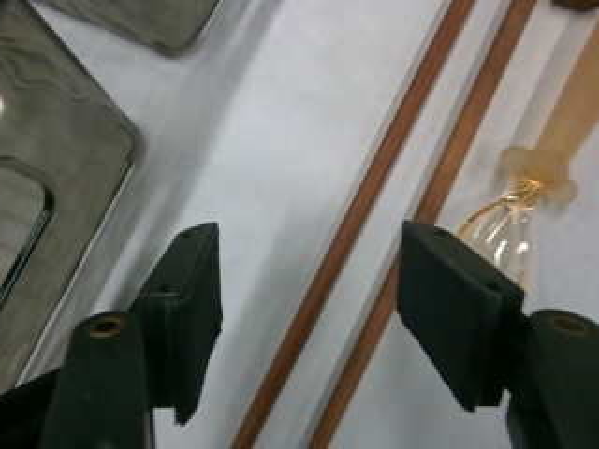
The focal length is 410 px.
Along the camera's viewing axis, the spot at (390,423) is 5.2 inches out.
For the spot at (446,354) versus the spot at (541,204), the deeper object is the spot at (541,204).
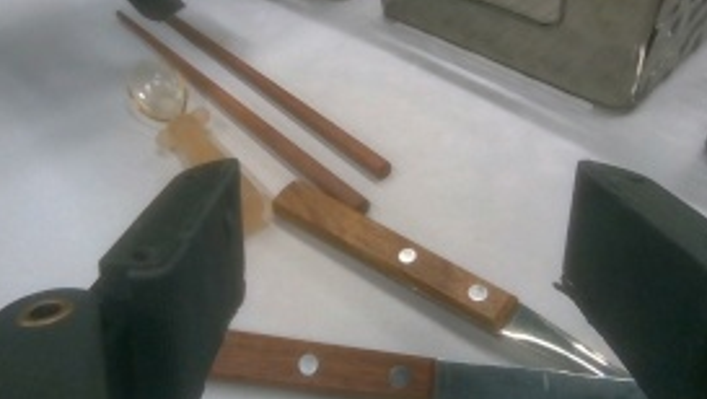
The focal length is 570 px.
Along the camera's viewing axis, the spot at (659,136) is 8.9 inches out.
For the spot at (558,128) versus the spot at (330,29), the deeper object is the spot at (330,29).
